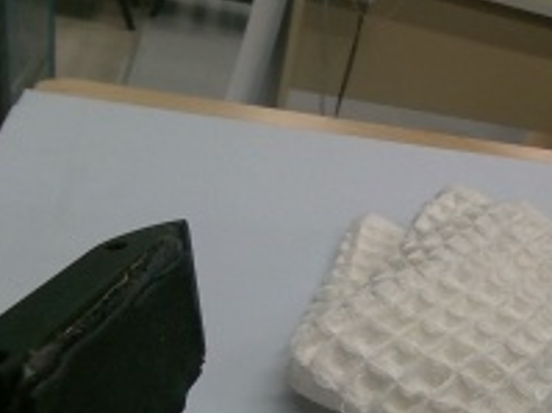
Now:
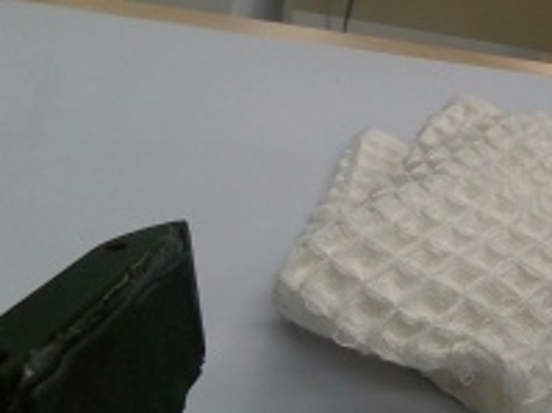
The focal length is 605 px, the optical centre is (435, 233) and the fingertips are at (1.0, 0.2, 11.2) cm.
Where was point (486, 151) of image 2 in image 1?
[475, 238]
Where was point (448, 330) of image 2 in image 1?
[443, 403]
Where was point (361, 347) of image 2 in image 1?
out of view
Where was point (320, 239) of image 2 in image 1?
[328, 320]
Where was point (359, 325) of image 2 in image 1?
[362, 398]
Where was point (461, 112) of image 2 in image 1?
[452, 200]
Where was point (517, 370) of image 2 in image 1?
out of view
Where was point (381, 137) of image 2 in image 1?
[379, 222]
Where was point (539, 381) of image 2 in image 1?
out of view
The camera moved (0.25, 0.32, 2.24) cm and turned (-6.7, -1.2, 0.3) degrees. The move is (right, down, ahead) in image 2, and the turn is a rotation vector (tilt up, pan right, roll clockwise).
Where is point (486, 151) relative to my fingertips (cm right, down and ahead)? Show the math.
Same point in image 1: (475, 238)
Lens distortion: small
Without the rotation = (475, 238) rotated by (6.7, 1.2, -0.3) degrees = (488, 167)
Parallax in y = 167 - 151 = 16 px
Pixels from centre = 167 - 233 = -66 px
Depth = (focal length * move down - pixels from centre * move ahead) / parallax = (605 * 0.32 - (-66) * 2.24) / 16 = (193.6 - (-147.84)) / 16 = 341.44 / 16 = 21.3 cm
Right of the camera = (x - centre x) * depth / focal length = (486 - 435) * 21.3 / 605 = 1.8 cm
Down from the camera = (y - centre y) * depth / focal length = (151 - 233) * 21.3 / 605 = -2.9 cm
Offset = (right, down, depth) - fingertips = (1.8, -2.9, 21.3) - (1.0, 0.2, 11.2) = (0.8, -3.1, 10.1) cm
Would closing now pinch that exact spot? no
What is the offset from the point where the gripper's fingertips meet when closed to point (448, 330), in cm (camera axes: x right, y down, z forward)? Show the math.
Same point in image 1: (443, 403)
Lens distortion: small
Without the rotation = (443, 403) rotated by (6.7, 1.2, -0.3) degrees = (456, 329)
Parallax in x = 456 - 448 = 8 px, too small to triangulate
Estimated depth ~ 14.8 cm
Right of the camera = (x - centre x) * depth / focal length = (448 - 435) * 14.8 / 605 = 0.3 cm
Down from the camera = (y - centre y) * depth / focal length = (330 - 233) * 14.8 / 605 = 2.4 cm
Offset = (right, down, depth) - fingertips = (0.3, 2.4, 14.8) - (1.0, 0.2, 11.2) = (-0.7, 2.2, 3.6) cm
Would closing now pinch that exact spot? no
